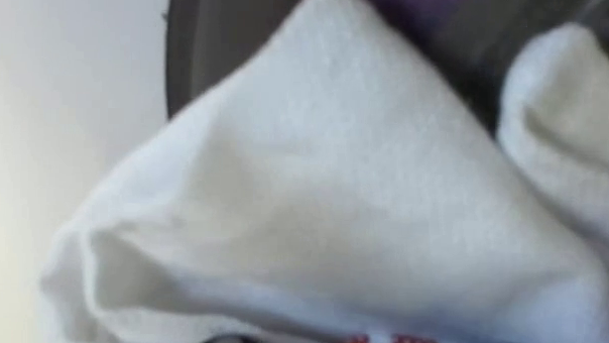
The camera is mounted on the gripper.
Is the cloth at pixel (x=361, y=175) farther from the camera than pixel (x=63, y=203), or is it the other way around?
Pixel (x=63, y=203), by depth.
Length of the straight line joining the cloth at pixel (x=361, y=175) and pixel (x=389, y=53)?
I'd say 2.1 cm.
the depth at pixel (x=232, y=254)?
It's 13.9 cm away.
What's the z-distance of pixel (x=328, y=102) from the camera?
Somewhere near 12.8 cm.
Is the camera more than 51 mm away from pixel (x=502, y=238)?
Yes.
